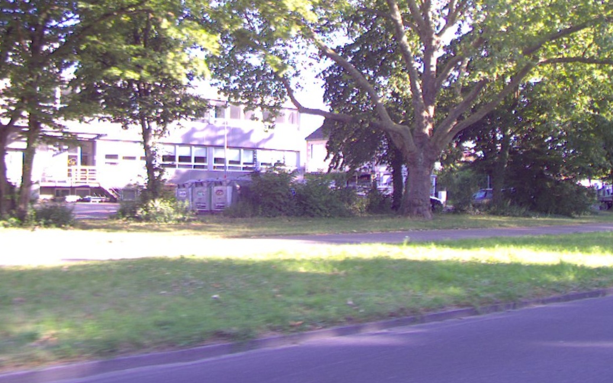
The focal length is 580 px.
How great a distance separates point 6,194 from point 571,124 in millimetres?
23844

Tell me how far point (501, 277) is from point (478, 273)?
0.53m

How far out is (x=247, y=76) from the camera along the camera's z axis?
2936 centimetres

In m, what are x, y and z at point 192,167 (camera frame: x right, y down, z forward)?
(-8.42, -1.74, 42.18)

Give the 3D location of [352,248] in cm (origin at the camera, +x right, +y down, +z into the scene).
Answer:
(84, 103, 1129)

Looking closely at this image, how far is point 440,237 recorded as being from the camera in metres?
14.8

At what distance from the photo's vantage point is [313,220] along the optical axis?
20505 millimetres

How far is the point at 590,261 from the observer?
36.5 ft

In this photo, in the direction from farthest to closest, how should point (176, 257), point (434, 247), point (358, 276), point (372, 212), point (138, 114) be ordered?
point (372, 212) > point (138, 114) > point (434, 247) > point (176, 257) > point (358, 276)

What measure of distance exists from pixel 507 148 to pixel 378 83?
328 inches

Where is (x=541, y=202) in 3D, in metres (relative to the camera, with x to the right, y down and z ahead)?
(12.02, 0.56, 31.84)

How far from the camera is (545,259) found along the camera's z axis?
11272mm

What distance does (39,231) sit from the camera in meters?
14.3

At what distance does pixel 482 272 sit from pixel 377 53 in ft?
62.1

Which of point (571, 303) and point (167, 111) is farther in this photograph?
point (167, 111)

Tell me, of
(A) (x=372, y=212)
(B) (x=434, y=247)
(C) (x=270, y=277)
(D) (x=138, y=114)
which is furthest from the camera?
(A) (x=372, y=212)

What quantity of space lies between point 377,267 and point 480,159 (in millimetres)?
23889

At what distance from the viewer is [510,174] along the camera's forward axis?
107 ft

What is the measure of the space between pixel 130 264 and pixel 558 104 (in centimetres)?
2432

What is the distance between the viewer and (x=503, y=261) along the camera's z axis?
10.9 meters

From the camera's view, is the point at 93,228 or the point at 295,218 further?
the point at 295,218

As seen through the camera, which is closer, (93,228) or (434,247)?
(434,247)

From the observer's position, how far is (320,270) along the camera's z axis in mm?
8762
